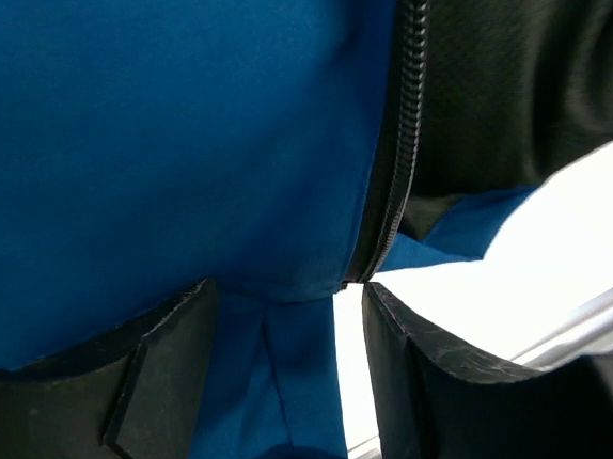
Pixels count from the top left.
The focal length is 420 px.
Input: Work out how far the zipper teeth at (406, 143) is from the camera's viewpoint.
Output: 109 mm
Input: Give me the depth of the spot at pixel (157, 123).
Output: 99 mm
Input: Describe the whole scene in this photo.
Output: A close view shows blue fabric with a black section that has a zipper running along it, lying over a white surface. Two dark gripper fingers reach in from the bottom of the picture, one on the left and one on the right.
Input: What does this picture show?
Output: It shows a close-up of a blue and black fabric item with a zipper, in front of a robot gripper.
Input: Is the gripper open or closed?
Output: The gripper is open.
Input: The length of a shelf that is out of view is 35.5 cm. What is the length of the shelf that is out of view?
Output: The shelf is 35.5 cm long.
